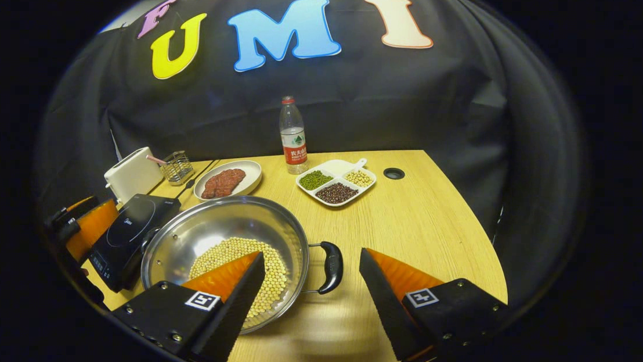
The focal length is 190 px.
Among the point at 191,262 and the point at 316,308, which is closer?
the point at 316,308

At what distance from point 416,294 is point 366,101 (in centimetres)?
54.5

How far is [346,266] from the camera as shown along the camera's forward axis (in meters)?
0.248

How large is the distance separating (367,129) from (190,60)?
0.722 m

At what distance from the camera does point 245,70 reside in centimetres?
46.9

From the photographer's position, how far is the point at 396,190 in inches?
15.37

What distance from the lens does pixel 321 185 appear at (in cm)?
42.2

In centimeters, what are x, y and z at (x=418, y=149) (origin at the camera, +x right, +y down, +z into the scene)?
(32.0, -11.4, 54.5)

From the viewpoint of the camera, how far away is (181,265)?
0.218 metres

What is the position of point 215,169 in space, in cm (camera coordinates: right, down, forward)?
(-33.2, -3.8, 51.5)

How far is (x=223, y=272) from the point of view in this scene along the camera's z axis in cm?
10.1

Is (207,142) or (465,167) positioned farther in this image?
(207,142)

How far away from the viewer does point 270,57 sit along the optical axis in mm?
444

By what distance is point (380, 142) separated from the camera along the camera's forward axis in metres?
0.559

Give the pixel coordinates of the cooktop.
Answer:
[133,225]

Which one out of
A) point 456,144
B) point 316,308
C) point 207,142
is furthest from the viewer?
point 207,142

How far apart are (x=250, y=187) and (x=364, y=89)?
440 millimetres

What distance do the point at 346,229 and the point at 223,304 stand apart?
26.8 centimetres
